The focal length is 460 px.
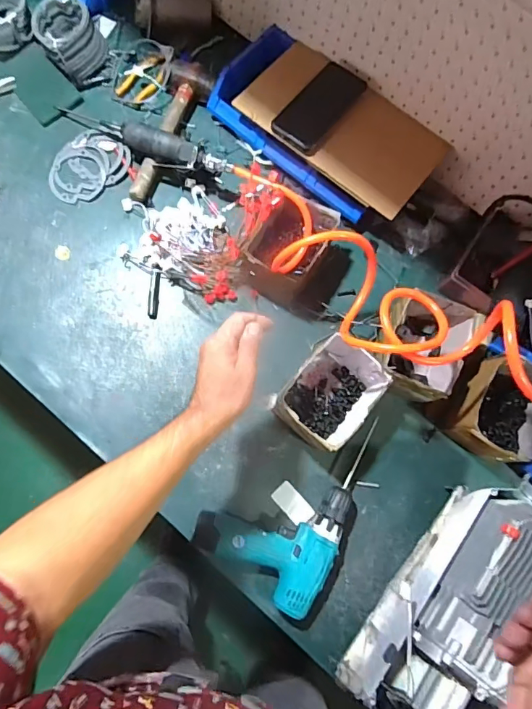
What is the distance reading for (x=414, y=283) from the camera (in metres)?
0.803

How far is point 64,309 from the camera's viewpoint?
733 millimetres

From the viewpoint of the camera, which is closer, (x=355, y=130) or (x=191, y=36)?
(x=355, y=130)

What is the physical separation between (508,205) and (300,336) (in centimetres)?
41.4

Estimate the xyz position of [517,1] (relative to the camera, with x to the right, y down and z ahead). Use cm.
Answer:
(29.5, -42.0, 55.7)

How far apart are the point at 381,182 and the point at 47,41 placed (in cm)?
62.4

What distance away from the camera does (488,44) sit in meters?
0.616

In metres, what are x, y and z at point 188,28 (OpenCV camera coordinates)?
(-0.148, -0.614, 0.843)

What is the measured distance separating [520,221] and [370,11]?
0.406m

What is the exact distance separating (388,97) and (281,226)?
0.283m

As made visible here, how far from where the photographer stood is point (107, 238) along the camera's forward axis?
765 millimetres

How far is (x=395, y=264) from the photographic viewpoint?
31.96 inches

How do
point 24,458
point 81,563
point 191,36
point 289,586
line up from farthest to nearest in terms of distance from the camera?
point 24,458, point 191,36, point 289,586, point 81,563

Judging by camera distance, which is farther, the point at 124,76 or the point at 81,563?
the point at 124,76

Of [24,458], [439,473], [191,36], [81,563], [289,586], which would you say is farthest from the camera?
[24,458]

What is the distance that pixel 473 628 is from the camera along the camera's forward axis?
53.4cm

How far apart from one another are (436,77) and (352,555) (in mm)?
729

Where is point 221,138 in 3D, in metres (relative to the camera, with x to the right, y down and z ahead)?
(-0.085, -0.397, 0.829)

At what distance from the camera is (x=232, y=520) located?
0.652 m

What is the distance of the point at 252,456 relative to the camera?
0.721 metres

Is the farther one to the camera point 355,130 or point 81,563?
point 355,130

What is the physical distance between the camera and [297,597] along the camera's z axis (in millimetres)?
641

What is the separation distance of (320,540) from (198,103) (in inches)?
30.38
